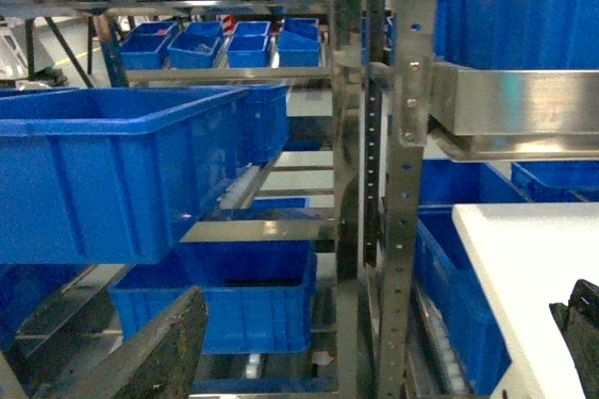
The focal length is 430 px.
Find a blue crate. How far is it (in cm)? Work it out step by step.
Location: (263, 323)
Endpoints: (113, 299), (309, 296)
Size in pixels = √((309 − 113)² + (299 − 296)²) = 196 px
True size ≈ 40.2 cm
Depth = focal length × true size ÷ size in pixels = 430 × 40.2 ÷ 196 = 88.2 cm
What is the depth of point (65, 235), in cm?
48.5
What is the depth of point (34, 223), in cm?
47.9
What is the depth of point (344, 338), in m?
0.795
